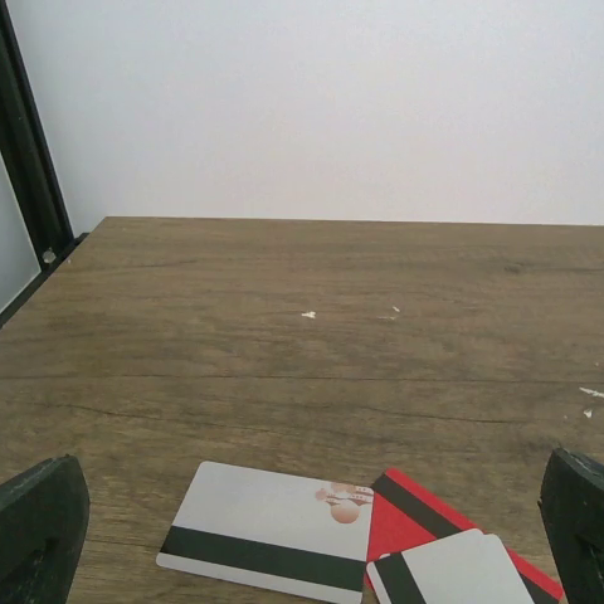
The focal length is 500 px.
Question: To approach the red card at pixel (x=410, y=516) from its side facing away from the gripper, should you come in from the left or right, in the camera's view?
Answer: Right

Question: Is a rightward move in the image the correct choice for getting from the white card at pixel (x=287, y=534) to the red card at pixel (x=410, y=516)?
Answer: Yes

